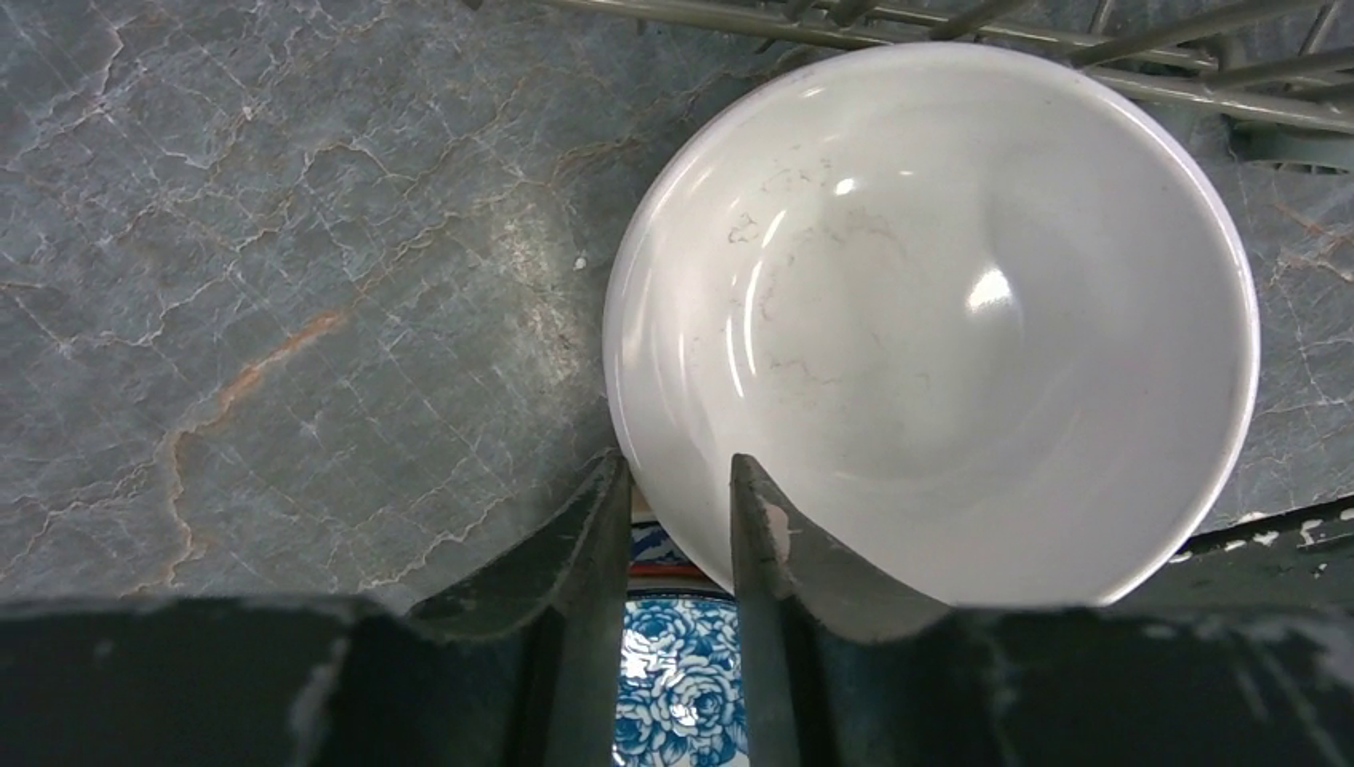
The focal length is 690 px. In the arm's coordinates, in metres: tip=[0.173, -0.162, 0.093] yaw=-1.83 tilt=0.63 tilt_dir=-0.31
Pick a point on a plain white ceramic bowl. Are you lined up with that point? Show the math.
Plain white ceramic bowl: at (933, 294)
Spot straight below the gripper: (678, 472)
Gap right in the image: about 0.058 m
Gap up in the image: about 0.036 m
Image right, in the arm's axes = (cos(yaw), sin(yaw)) = (cos(-1.83), sin(-1.83)) = (-0.256, -0.967)
Image up, in the arm's axes = (-sin(yaw), cos(yaw)) = (0.967, -0.256)
Move = gap right * image right + gap up * image up = 0.058 * (-0.256, -0.967) + 0.036 * (0.967, -0.256) = (0.020, -0.065) m
Goal = tip + move = (0.173, -0.162) + (0.020, -0.065) = (0.193, -0.227) m
Length of the move = sqrt(0.020^2 + (-0.065)^2) = 0.068 m
Lined up (within 0.02 m)? 0.068 >= 0.02, so no
